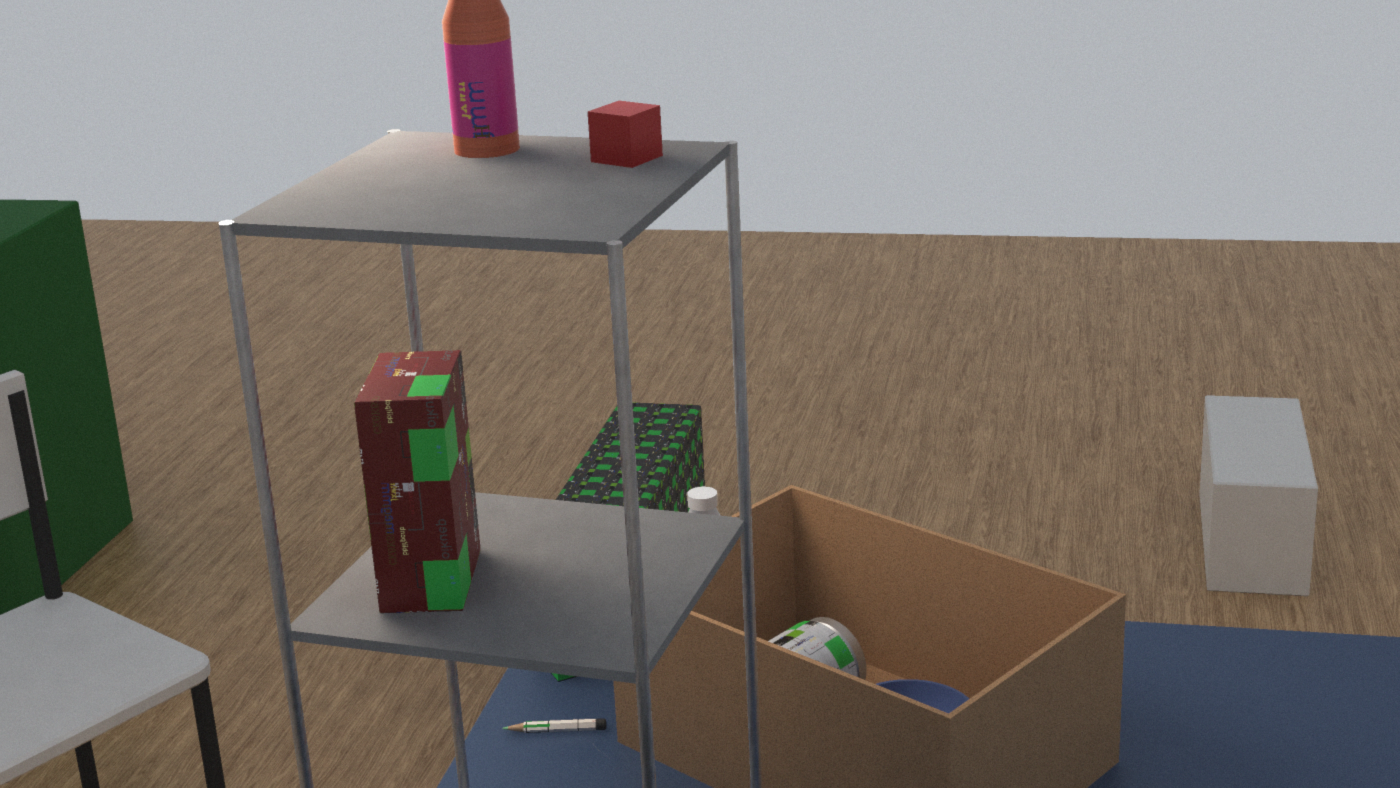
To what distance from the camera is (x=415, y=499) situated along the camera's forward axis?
134.0 cm

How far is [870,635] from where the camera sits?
73.71 inches

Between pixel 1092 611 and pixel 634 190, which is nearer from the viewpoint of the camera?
pixel 634 190

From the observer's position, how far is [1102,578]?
3990 millimetres

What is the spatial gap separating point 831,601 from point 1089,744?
33.0cm

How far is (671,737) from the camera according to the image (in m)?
1.72

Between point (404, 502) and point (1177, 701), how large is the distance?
0.83 metres

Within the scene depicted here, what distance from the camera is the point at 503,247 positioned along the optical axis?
1.19 metres

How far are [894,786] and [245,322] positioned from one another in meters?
0.65

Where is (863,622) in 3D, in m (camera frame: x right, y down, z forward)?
(0.162, 0.226, 1.874)

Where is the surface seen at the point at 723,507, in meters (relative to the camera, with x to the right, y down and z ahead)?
(0.055, 0.263, 4.401)

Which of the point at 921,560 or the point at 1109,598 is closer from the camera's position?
the point at 1109,598

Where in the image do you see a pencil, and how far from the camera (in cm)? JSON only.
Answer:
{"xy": [559, 726], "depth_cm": 179.6}

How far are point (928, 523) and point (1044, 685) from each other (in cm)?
270.8

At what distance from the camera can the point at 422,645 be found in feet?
4.36

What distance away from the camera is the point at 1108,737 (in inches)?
66.32

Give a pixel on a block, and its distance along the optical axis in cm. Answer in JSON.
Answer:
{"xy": [625, 133], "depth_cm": 132.3}

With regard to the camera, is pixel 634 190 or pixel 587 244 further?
pixel 634 190

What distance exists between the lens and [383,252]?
6.40 meters
